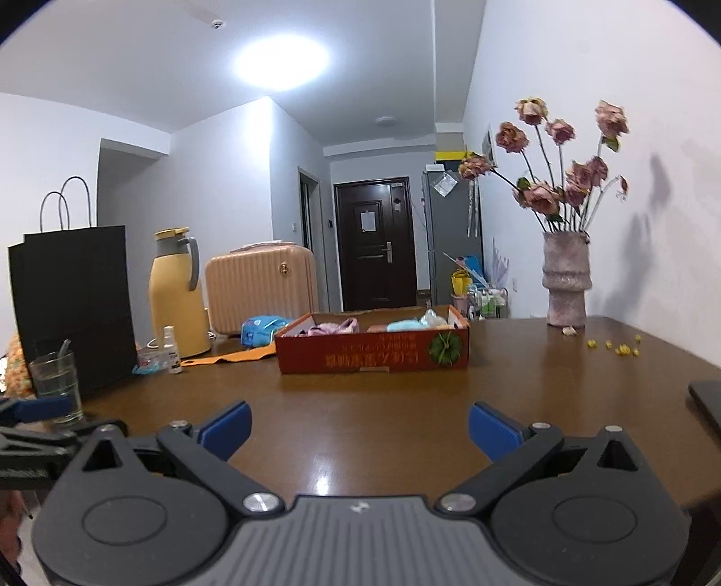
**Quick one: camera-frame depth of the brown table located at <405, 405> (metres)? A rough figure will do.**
0.42 m

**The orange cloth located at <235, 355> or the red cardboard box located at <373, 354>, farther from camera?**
the orange cloth

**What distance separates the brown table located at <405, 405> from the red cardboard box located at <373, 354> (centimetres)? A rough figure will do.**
14 cm

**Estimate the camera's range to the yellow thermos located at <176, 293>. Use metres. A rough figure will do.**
0.69 m

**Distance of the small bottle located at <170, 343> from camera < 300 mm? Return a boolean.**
false

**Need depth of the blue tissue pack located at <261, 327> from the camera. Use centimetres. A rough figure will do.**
77 cm

